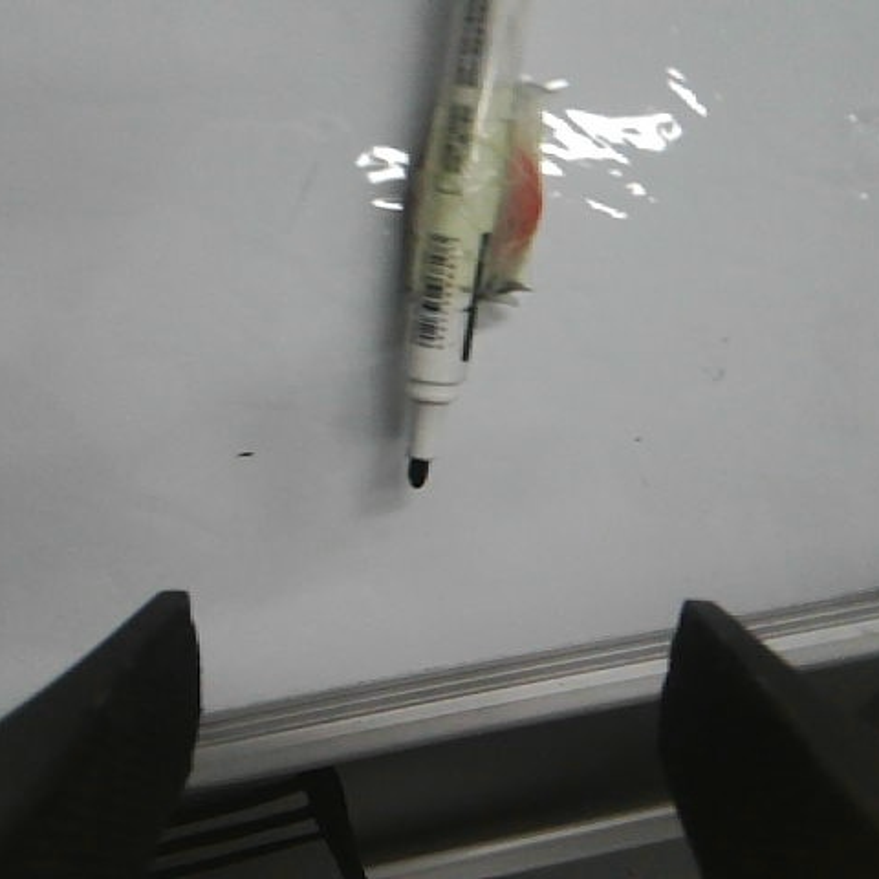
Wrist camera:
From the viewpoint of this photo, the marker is 0.181 m away.
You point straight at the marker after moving 0.007 m to the right and 0.050 m up.
